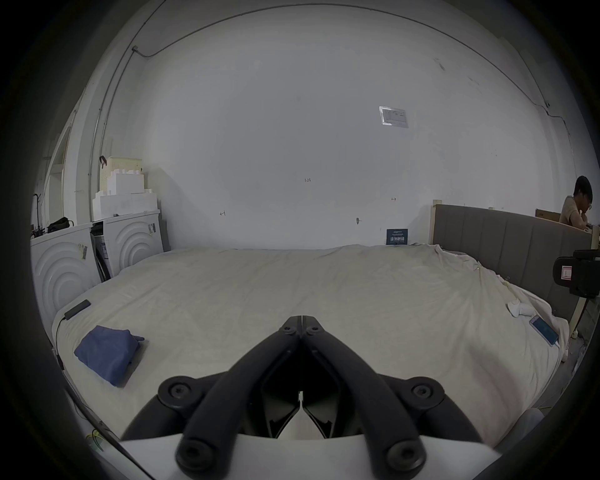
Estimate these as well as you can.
Prompt: Is it the case that the spot at (220,115) is closer to the camera than the spot at (435,306)? Write 1 for yes and 0 for no.
Response: 0

Prompt: farther from camera: the spot at (249,265) or the spot at (303,220)?
Response: spot at (303,220)

Prompt: Give me the range from the camera to the spot at (381,186). In cm, please. Digits only.
Response: 111.0

Prompt: dist the spot at (435,306) to the spot at (303,220) in cm? Digits only.
Response: 93.9

Prompt: How far does the spot at (431,127) lie from the point of view of this shot in cm? Digits only.
Response: 95.7

Prompt: Please compute the straight-line distance between the spot at (204,172) and the spot at (249,265). In cm, please. Digits only.
Response: 86.6

Prompt: What is the depth value of the spot at (204,172) in cm? Digits only.
Response: 117.3

